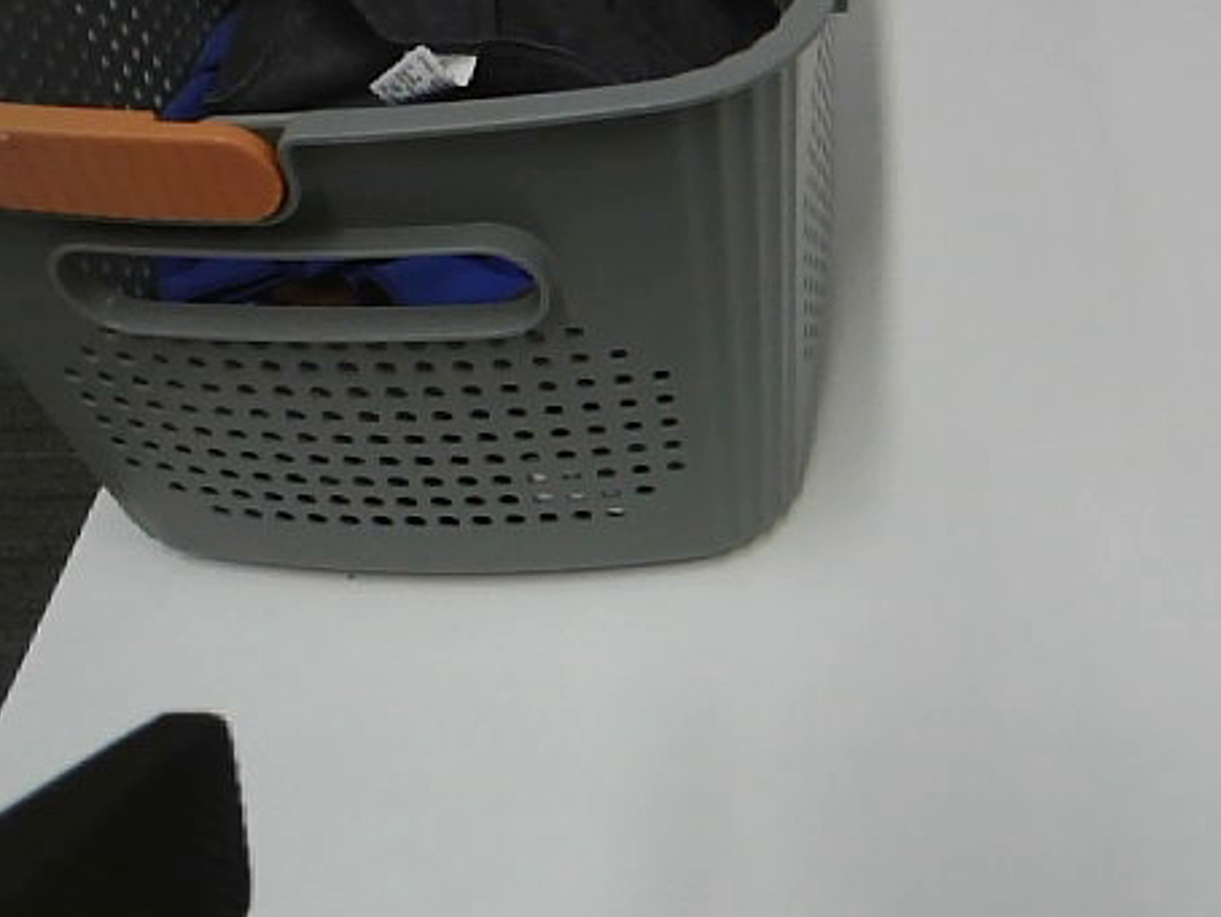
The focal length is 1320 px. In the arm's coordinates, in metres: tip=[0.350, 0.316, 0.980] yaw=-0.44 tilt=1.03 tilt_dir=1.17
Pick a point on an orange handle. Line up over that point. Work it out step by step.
Orange handle: at (92, 157)
Going straight down, the gripper lands: below the picture
Gap right in the picture ≈ -0.150 m
Gap up in the picture ≈ 0.182 m
Picture right, in the arm's axes = (cos(yaw), sin(yaw)) = (cos(-0.44), sin(-0.44)) = (0.905, -0.426)
Picture up, in the arm's axes = (-sin(yaw), cos(yaw)) = (0.426, 0.905)
Move = gap right × picture right + gap up × picture up = -0.150 × (0.905, -0.426) + 0.182 × (0.426, 0.905) = (-0.058, 0.229) m
Target = tip + move = (0.350, 0.316) + (-0.058, 0.229) = (0.292, 0.545) m
Length of the move = √((-0.058)² + 0.229²) = 0.236 m
Lined up before moving (within 0.02 m)? 0.236 ≥ 0.02, so no
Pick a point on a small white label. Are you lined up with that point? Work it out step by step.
Small white label: at (418, 73)
Going straight down, the gripper lands: below the picture
Gap right in the picture ≈ -0.128 m
Gap up in the picture ≈ 0.344 m
Picture right, in the arm's axes = (cos(yaw), sin(yaw)) = (cos(-0.44), sin(-0.44)) = (0.905, -0.426)
Picture up, in the arm's axes = (-sin(yaw), cos(yaw)) = (0.426, 0.905)
Move = gap right × picture right + gap up × picture up = -0.128 × (0.905, -0.426) + 0.344 × (0.426, 0.905) = (0.031, 0.366) m
Target = tip + move = (0.350, 0.316) + (0.031, 0.366) = (0.381, 0.682) m
Length of the move = √(0.031² + 0.366²) = 0.367 m
Lined up (within 0.02 m)? 0.367 ≥ 0.02, so no
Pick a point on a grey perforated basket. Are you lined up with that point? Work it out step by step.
Grey perforated basket: at (453, 407)
Going straight down, the gripper lands: below the picture
Gap right in the picture ≈ -0.092 m
Gap up in the picture ≈ 0.186 m
Picture right, in the arm's axes = (cos(yaw), sin(yaw)) = (cos(-0.44), sin(-0.44)) = (0.905, -0.426)
Picture up, in the arm's axes = (-sin(yaw), cos(yaw)) = (0.426, 0.905)
Move = gap right × picture right + gap up × picture up = -0.092 × (0.905, -0.426) + 0.186 × (0.426, 0.905) = (-0.004, 0.208) m
Target = tip + move = (0.350, 0.316) + (-0.004, 0.208) = (0.346, 0.524) m
Length of the move = √((-0.004)² + 0.208²) = 0.208 m
Lined up (within 0.02 m)? 0.208 ≥ 0.02, so no
